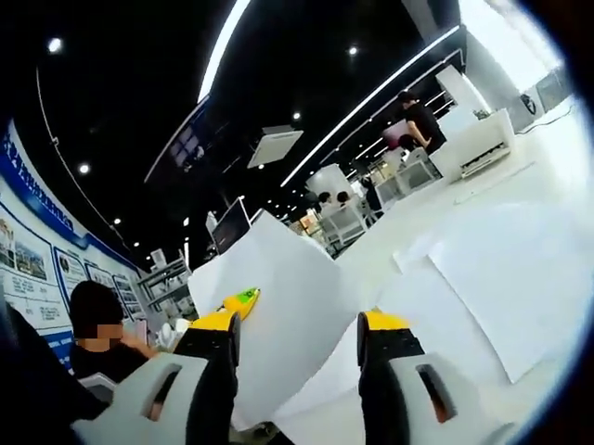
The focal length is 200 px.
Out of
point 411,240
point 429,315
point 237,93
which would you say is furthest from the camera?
point 237,93

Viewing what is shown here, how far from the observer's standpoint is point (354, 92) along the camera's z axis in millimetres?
3221

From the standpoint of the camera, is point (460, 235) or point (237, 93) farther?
point (237, 93)

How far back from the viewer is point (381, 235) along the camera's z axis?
0.628 m

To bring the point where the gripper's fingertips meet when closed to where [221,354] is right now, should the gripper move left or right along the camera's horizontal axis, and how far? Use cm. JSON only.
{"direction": "left", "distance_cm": 4.3}

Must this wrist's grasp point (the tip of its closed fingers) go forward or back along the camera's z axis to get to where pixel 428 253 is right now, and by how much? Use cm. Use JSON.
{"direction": "forward", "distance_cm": 16.6}

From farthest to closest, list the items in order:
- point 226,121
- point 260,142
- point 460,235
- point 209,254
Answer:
point 209,254 → point 260,142 → point 226,121 → point 460,235

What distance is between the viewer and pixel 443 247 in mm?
271

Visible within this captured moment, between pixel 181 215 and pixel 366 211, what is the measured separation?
9.204 feet

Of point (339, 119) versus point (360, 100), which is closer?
point (360, 100)

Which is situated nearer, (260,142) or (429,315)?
(429,315)

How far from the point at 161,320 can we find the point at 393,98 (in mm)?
7908

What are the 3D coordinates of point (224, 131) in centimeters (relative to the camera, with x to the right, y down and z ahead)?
(-28.8, -37.0, 66.7)

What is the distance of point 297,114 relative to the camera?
2928 millimetres

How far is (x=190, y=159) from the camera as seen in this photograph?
28.52 inches

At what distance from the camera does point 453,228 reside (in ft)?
0.978

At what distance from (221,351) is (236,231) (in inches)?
28.41

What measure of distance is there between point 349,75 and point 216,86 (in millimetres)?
2344

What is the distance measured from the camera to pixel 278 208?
17.511 feet

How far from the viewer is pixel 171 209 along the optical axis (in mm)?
831

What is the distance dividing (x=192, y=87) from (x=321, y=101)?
7.877 feet

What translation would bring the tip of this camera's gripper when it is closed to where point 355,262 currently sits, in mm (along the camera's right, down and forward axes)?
(150, 49, 392)

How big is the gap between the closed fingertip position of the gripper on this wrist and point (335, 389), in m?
0.112

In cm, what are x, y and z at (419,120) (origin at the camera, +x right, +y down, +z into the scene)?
(131.4, -114.1, 159.1)

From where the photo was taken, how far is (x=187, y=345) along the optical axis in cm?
6.5

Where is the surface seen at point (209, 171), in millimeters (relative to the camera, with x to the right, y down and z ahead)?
(-368, -222, 736)

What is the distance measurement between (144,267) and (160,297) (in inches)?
65.30
